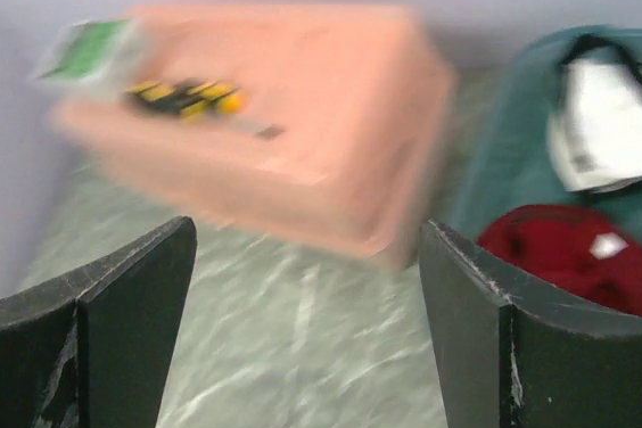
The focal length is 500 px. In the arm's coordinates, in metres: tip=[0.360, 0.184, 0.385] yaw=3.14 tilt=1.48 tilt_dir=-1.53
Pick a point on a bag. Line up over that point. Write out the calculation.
Bag: pixel (560, 241)
Going straight down, the gripper lands at: (501, 407)
Offset right in the picture ≈ 0.080 m
Offset up in the picture ≈ 0.114 m
Picture right, in the arm's axes = (cos(yaw), sin(yaw)) = (cos(3.14), sin(3.14)) = (-1.000, 0.002)
Picture up, in the arm's axes = (-sin(yaw), cos(yaw)) = (-0.002, -1.000)
Move = offset right × picture right + offset up × picture up = 0.080 × (-1.000, 0.002) + 0.114 × (-0.002, -1.000) = (-0.080, -0.114) m
Goal = tip + move = (0.360, 0.184) + (-0.080, -0.114) = (0.280, 0.070) m
Distance to move = √((-0.080)² + (-0.114)²) = 0.139 m
Lined up to begin with (within 0.02 m)? 0.139 ≥ 0.02, so no
